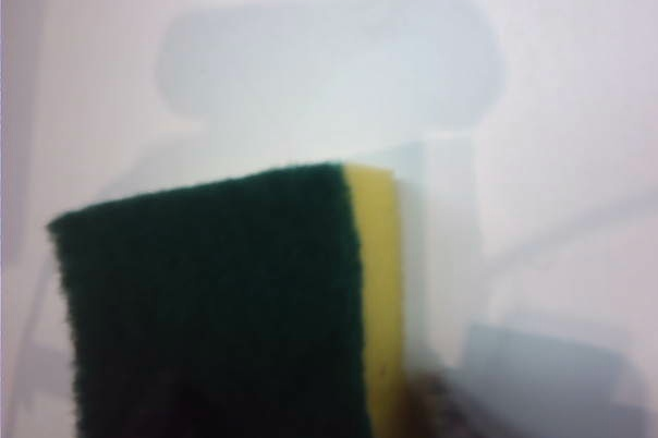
How far back from the lens is the sponge at column 235, row 303 (meters)? Use a full sentence.
=> The sponge at column 235, row 303 lies at roughly 0.087 m from the camera.
Relative to my gripper, is the sponge at column 235, row 303 on the left or the right? Use a full sentence.
=> To center on the sponge at column 235, row 303, the arm must translate left.
wrist camera: gripper needs up or down to point at the sponge at column 235, row 303? Use a full sentence.
=> As shown by the wrist cam, the gripper reaches the sponge at column 235, row 303 in aim by moving up.
